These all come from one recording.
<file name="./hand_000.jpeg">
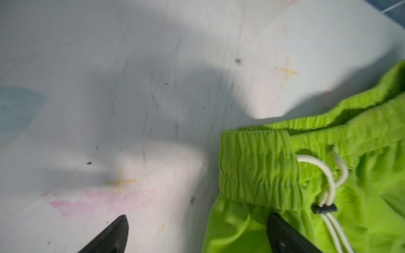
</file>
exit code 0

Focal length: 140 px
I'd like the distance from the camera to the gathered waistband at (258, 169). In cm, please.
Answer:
roughly 10.3 cm
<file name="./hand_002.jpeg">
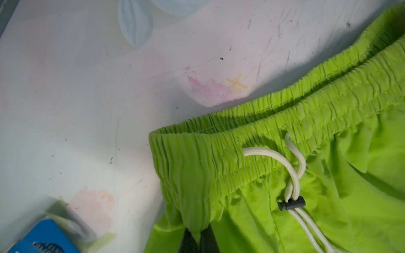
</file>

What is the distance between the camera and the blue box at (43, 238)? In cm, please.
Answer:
roughly 10.6 cm
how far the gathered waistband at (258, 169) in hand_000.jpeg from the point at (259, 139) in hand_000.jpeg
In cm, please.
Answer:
roughly 2.1 cm
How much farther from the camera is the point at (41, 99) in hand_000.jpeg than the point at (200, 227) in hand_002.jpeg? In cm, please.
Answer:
2.2 cm
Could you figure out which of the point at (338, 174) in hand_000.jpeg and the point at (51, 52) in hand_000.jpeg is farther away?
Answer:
the point at (338, 174) in hand_000.jpeg
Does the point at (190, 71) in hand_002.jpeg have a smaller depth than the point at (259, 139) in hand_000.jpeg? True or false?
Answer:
false
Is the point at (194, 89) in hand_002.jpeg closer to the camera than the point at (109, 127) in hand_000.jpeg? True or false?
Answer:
false
